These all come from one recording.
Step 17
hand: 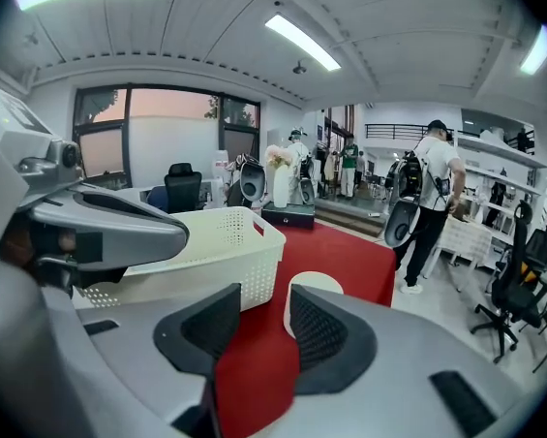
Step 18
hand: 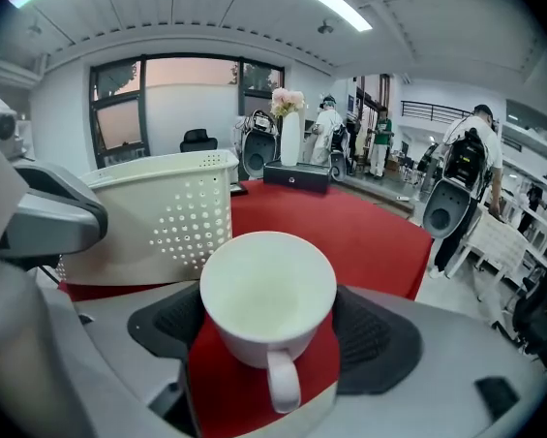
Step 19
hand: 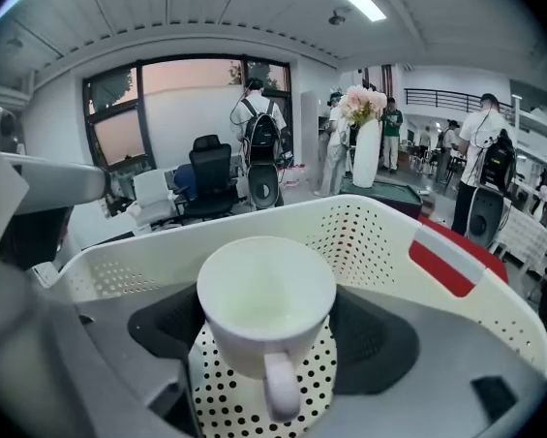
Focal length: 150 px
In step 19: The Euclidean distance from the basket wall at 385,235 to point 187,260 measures 8 in.
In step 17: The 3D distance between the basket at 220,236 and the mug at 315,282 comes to 12 in.
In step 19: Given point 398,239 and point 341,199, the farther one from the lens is point 341,199.
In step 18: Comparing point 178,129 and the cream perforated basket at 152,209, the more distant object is point 178,129.
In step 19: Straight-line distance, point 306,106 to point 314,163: 42 in.
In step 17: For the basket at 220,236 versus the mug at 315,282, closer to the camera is the mug.
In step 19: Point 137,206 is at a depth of 60 in.
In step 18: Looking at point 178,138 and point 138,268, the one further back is point 178,138.
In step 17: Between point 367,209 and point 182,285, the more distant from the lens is point 367,209.
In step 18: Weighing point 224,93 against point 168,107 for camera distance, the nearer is point 168,107.
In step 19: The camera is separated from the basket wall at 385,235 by 5 in.
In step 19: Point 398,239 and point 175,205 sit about 80 in from each other.
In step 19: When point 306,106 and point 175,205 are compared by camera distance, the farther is point 306,106.
